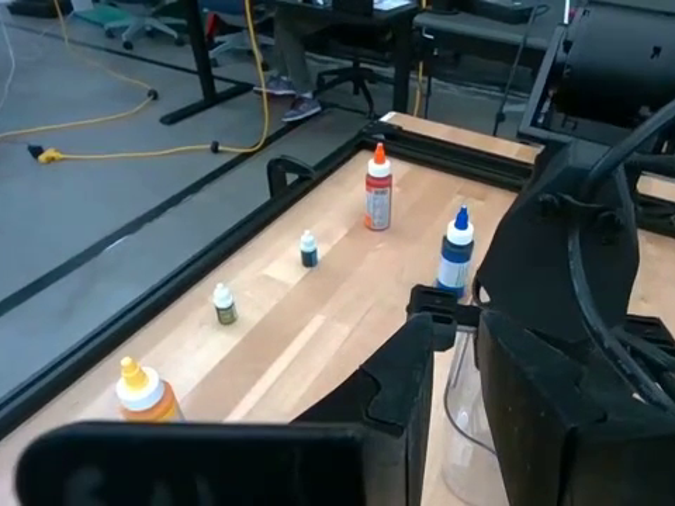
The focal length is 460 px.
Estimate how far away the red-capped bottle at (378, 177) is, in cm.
63.9
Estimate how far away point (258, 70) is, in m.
3.409
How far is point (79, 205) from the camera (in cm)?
200.7
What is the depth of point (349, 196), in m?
0.713
